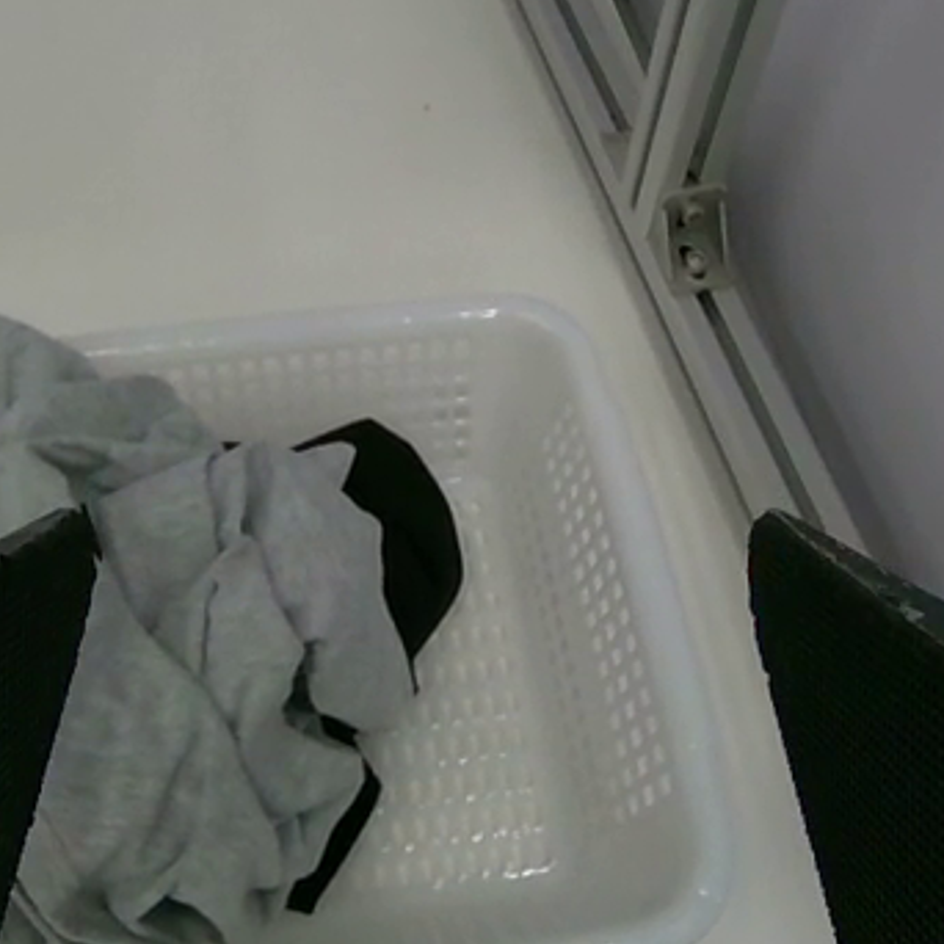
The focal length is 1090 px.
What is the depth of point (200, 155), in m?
0.666
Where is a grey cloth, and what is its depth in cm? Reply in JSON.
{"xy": [197, 790], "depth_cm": 33.9}
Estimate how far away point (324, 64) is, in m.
0.714
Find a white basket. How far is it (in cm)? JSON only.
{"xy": [545, 840], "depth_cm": 44.5}
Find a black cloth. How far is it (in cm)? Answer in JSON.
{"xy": [393, 487], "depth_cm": 47.2}
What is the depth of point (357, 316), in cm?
47.1
